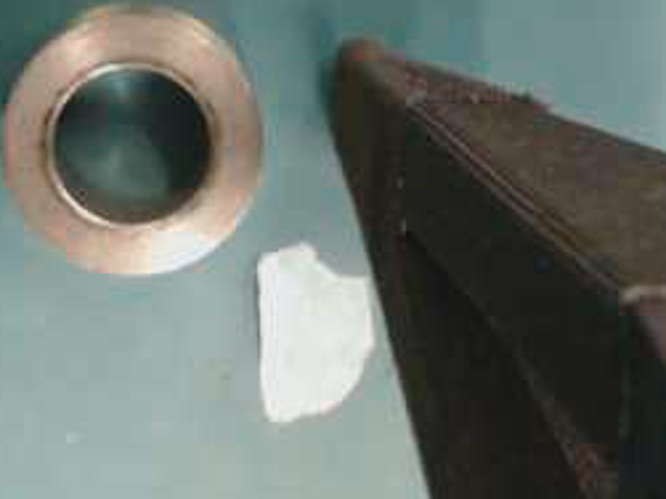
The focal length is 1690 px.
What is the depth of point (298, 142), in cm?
16.3
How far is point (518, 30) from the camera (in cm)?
16.2
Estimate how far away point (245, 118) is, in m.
0.152
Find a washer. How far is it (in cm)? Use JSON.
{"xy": [133, 139], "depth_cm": 16.0}
